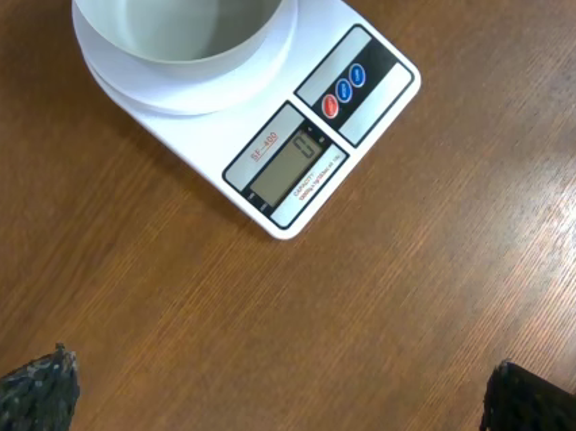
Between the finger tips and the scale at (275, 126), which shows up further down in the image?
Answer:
the finger tips
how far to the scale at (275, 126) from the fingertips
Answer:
21.7 centimeters
